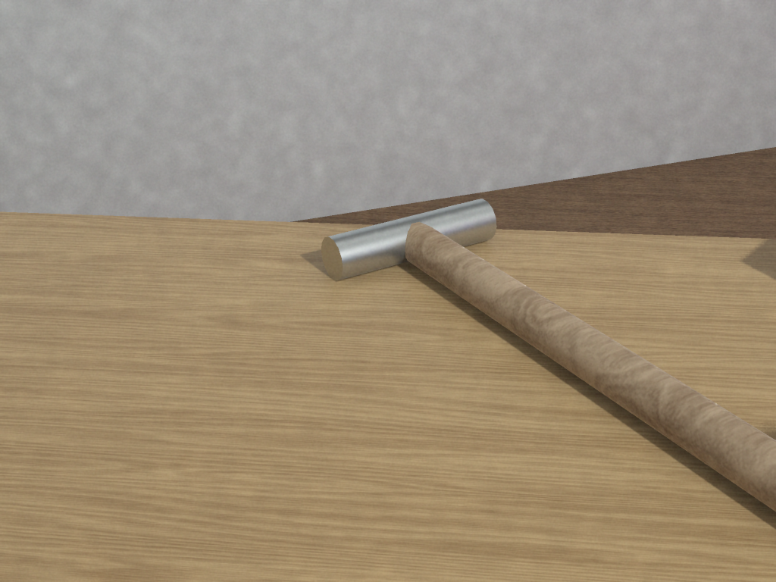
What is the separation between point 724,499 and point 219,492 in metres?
0.216

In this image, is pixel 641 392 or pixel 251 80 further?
pixel 251 80

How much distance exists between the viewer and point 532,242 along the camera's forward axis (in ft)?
2.358

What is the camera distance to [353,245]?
0.662 metres

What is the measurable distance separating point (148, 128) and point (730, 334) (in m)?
2.343

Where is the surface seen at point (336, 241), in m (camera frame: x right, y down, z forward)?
(-0.030, -0.029, 0.660)

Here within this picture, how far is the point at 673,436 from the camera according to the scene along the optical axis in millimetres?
506

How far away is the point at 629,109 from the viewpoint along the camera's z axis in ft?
10.675

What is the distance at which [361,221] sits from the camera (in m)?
3.018

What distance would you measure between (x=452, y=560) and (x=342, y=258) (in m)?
0.250

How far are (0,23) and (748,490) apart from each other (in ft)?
7.947

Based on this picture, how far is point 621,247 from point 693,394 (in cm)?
21.6

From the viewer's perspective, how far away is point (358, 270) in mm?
667

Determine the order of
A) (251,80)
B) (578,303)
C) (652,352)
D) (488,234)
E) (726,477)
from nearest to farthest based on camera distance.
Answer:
(726,477)
(652,352)
(578,303)
(488,234)
(251,80)

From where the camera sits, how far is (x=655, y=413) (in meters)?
0.512

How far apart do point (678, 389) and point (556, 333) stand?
0.077 m

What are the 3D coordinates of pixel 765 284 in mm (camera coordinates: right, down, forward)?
(220, -4, 661)

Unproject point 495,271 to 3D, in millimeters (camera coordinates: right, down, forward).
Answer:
(59, -11, 623)

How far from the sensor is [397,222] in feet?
2.240

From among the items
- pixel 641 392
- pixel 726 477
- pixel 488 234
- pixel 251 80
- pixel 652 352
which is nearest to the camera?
pixel 726 477

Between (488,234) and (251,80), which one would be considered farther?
(251,80)

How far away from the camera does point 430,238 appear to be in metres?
0.665

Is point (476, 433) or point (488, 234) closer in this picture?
point (476, 433)
